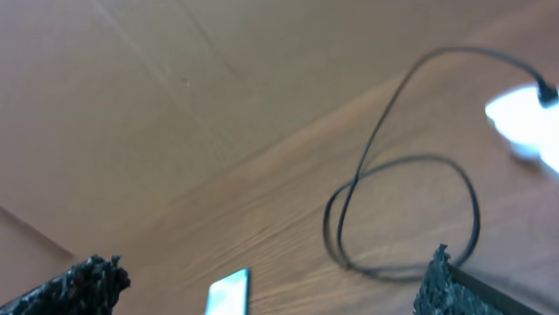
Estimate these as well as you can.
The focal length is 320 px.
* **measured depth of the surface at (537, 21):** 510 millimeters
* **which farther the surface at (468, 307) or the surface at (227, 121):** the surface at (227, 121)
* **the surface at (511, 91) vs the surface at (529, 296) nearer:** the surface at (529, 296)
* **the surface at (548, 180) distance from lens:** 323 millimeters
* **depth at the surface at (465, 127):** 438 millimeters
* **range the surface at (511, 91) to the surface at (537, 21):** 171 millimeters
* **3D dist the surface at (529, 296) to the surface at (548, 180):** 127 millimeters
